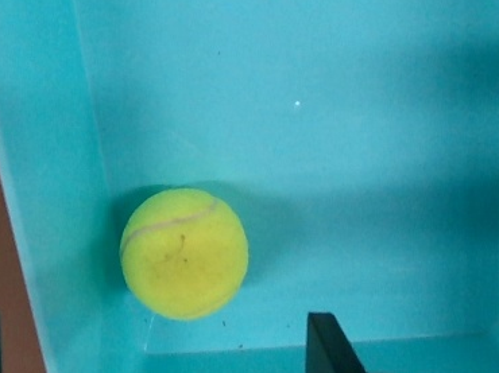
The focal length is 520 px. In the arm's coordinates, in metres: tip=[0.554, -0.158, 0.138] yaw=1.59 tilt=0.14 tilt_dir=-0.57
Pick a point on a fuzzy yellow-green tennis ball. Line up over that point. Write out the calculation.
Fuzzy yellow-green tennis ball: at (184, 245)
Where the gripper would land: (182, 217)
Gap right in the picture ~ 0.001 m
Gap up in the picture ~ -0.011 m
Picture right, in the arm's axes = (cos(yaw), sin(yaw)) = (cos(1.59), sin(1.59)) = (-0.019, 1.000)
Picture up, in the arm's axes = (-sin(yaw), cos(yaw)) = (-1.000, -0.019)
Move = gap right * picture right + gap up * picture up = 0.001 * (-0.019, 1.000) + (-0.011) * (-1.000, -0.019) = (0.011, 0.001) m
Goal = tip + move = (0.554, -0.158) + (0.011, 0.001) = (0.565, -0.157) m
Distance to move = sqrt(0.011**2 + 0.001**2) = 0.011 m
Lined up already (within 0.02 m)? 0.011 < 0.02, so yes
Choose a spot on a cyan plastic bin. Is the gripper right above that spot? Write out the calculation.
Cyan plastic bin: at (333, 18)
Where the gripper would land: (182, 217)
Gap right in the picture ~ 0.075 m
Gap up in the picture ~ 0.091 m
Picture right, in the arm's axes = (cos(yaw), sin(yaw)) = (cos(1.59), sin(1.59)) = (-0.019, 1.000)
Picture up, in the arm's axes = (-sin(yaw), cos(yaw)) = (-1.000, -0.019)
Move = gap right * picture right + gap up * picture up = 0.075 * (-0.019, 1.000) + 0.091 * (-1.000, -0.019) = (-0.092, 0.073) m
Goal = tip + move = (0.554, -0.158) + (-0.092, 0.073) = (0.462, -0.085) m
Distance to move = sqrt((-0.092)**2 + 0.073**2) = 0.117 m
Lined up (within 0.02 m)? 0.117 >= 0.02, so no
